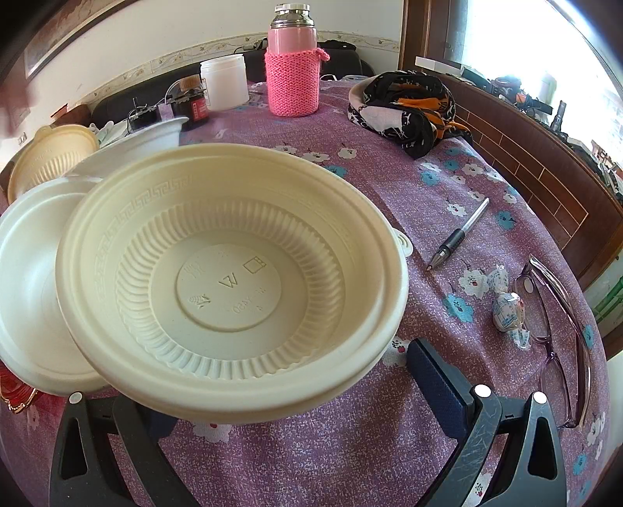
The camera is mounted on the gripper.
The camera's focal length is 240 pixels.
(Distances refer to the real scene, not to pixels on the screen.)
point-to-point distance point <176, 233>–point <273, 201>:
64 mm
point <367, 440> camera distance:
85 mm
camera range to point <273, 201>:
137 mm
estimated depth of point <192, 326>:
108 mm
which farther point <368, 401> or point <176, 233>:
point <176, 233>
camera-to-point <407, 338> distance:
116 mm
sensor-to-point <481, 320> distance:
119 mm
